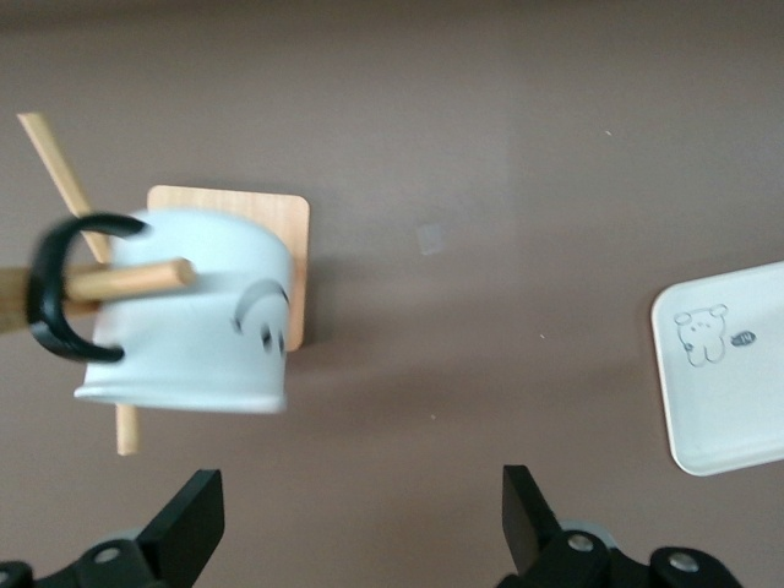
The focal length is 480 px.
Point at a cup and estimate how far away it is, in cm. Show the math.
Location: (202, 346)
Endpoints: (153, 406), (163, 210)
Size in the image = √((163 − 153)² + (406 − 210)²) = 196 px
Actual size ≈ 8.1 cm
Distance from the camera = focal length × actual size / size in the image = 480 × 8.1 / 196 = 19.8 cm
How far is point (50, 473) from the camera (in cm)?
50.0
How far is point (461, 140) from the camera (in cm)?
48.6
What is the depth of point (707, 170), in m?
0.500
